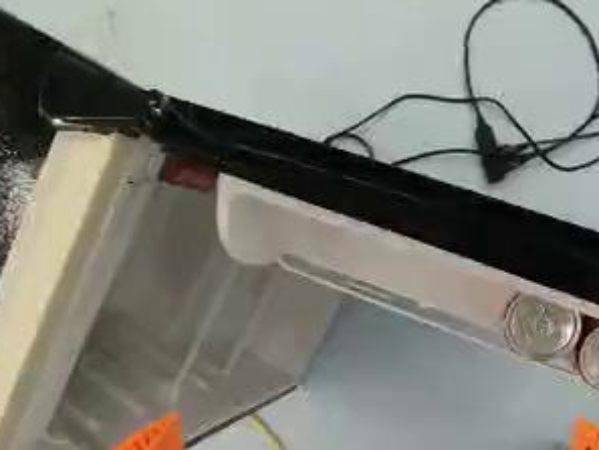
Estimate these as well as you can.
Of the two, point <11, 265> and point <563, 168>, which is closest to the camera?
point <11, 265>
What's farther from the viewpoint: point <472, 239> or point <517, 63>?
point <517, 63>
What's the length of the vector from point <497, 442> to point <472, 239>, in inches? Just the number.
35.0
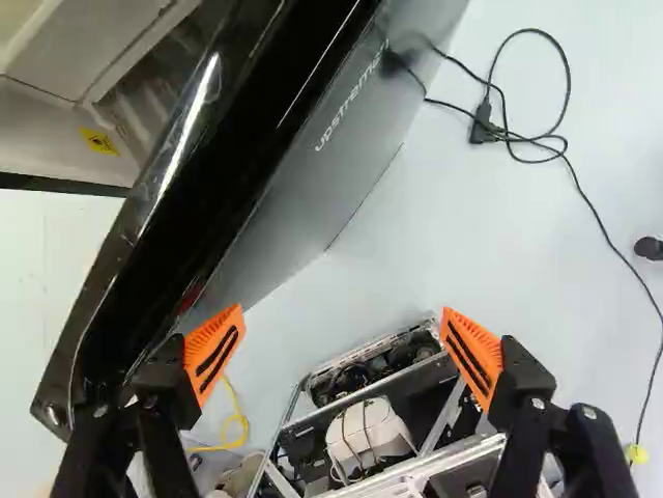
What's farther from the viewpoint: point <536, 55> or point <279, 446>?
point <536, 55>
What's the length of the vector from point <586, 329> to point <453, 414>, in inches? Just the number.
31.5
